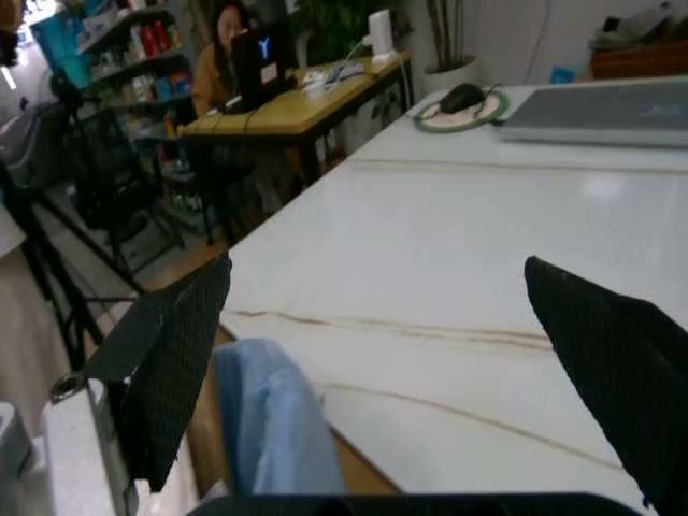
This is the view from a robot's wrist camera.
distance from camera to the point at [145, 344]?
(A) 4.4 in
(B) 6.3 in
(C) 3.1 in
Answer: C
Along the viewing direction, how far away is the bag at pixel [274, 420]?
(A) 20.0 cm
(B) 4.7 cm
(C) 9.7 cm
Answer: A
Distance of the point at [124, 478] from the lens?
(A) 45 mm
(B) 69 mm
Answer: B
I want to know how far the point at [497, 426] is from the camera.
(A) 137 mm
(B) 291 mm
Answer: B
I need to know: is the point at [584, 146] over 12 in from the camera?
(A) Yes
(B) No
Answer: A
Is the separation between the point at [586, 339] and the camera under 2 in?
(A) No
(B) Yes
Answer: A
